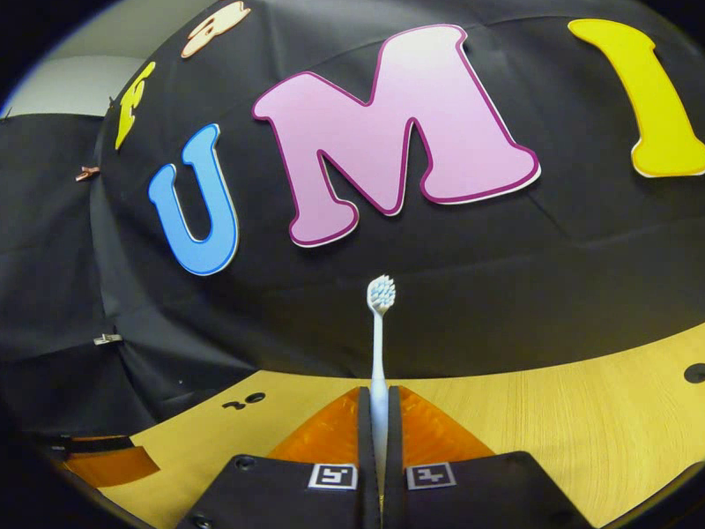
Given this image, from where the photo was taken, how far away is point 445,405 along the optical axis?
37.4 centimetres

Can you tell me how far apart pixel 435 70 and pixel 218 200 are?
443 millimetres

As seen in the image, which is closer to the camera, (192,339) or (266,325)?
(266,325)

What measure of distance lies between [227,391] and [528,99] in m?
0.917

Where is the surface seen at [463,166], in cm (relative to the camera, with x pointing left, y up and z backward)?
(-13.6, 13.9, -31.2)

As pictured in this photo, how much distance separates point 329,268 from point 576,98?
47.2 centimetres

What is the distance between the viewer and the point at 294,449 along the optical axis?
0.080 m

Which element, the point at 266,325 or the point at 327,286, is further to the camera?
the point at 266,325

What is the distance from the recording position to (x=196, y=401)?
2.359 feet

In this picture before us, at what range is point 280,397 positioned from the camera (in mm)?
558

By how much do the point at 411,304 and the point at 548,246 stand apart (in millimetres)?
224

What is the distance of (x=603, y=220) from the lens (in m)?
0.256

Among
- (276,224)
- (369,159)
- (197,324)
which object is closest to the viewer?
(369,159)

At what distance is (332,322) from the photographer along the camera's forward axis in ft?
1.671

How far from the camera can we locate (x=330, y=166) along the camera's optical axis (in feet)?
1.247

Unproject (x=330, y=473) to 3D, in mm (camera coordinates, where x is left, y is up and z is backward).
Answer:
(8, -70, -62)

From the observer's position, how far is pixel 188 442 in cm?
38.9
